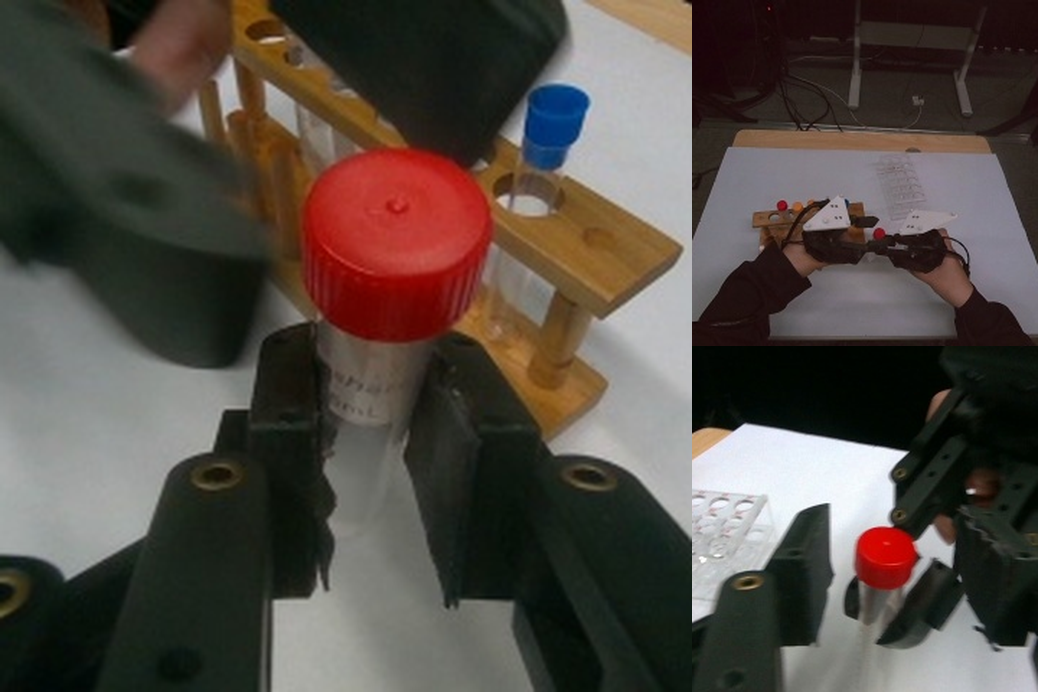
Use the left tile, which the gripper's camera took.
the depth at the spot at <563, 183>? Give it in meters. approximately 0.212 meters
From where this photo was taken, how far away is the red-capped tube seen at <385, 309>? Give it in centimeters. approximately 6.1 centimeters
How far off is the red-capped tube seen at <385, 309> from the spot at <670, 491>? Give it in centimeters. approximately 21.8 centimeters
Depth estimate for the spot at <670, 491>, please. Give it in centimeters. approximately 23.6 centimeters
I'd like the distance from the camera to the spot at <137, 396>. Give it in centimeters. approximately 26.3 centimeters
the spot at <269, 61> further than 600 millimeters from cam nope
